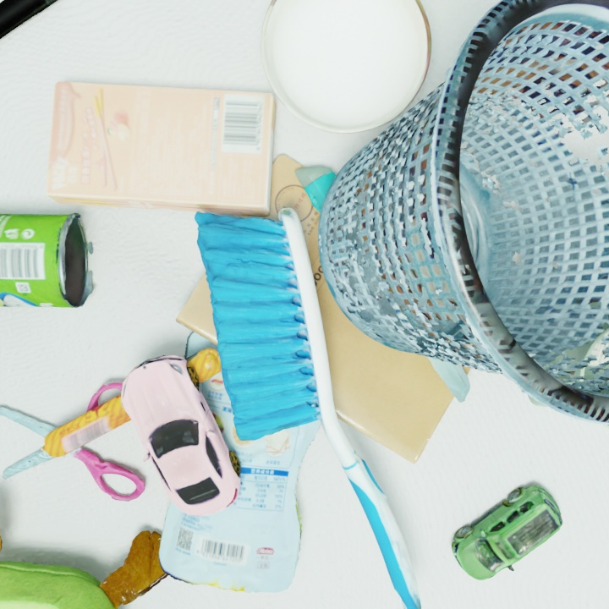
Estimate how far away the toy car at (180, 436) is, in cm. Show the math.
Endpoints: (144, 362), (218, 511)
True size ≈ 11.8 cm
Size in pixels = √((218 - 144)² + (511 - 362)²) = 166 px
Focal length ≈ 780 px
Distance = focal length · true size / size in pixels = 780 · 11.8 / 166 = 55.4 cm
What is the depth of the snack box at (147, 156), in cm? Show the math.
Endpoints: (50, 140), (272, 155)
True size ≈ 16.0 cm
Size in pixels = √((272 - 50)² + (155 - 140)²) = 223 px
Distance = focal length · true size / size in pixels = 780 · 16.0 / 223 = 56.0 cm
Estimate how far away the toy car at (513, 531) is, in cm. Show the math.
Endpoints: (460, 566), (553, 499)
True size ≈ 8.9 cm
Size in pixels = √((553 - 460)² + (566 - 499)²) = 115 px
Distance = focal length · true size / size in pixels = 780 · 8.9 / 115 = 60.4 cm
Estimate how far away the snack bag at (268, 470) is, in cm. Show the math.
Endpoints: (219, 374), (169, 576)
True size ≈ 15.8 cm
Size in pixels = √((219 - 169)² + (576 - 374)²) = 208 px
Distance = focal length · true size / size in pixels = 780 · 15.8 / 208 = 59.2 cm
